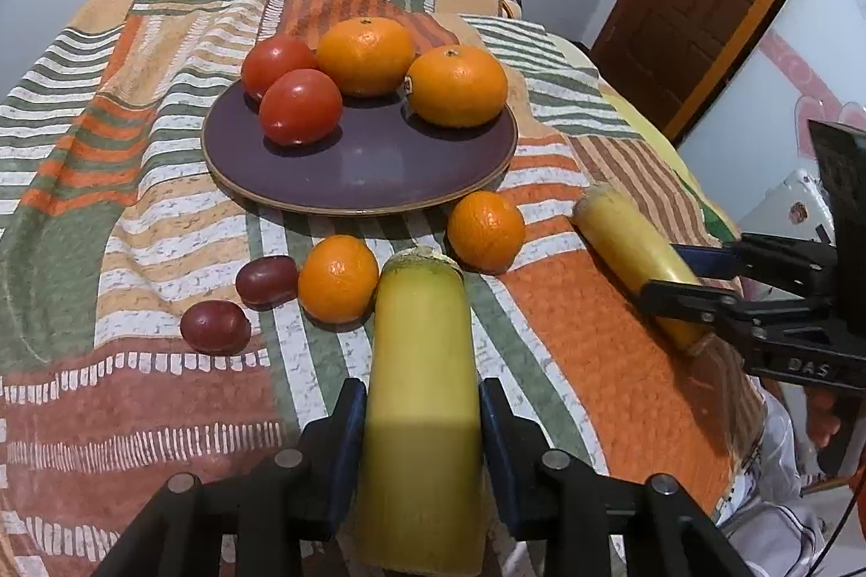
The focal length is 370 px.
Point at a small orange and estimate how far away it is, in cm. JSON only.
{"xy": [341, 272], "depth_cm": 13.0}
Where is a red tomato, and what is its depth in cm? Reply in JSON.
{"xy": [301, 109], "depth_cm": 16.5}
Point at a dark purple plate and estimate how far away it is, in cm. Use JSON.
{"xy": [385, 161], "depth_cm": 19.4}
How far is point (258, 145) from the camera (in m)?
0.181
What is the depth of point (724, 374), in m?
0.165
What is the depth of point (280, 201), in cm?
15.0
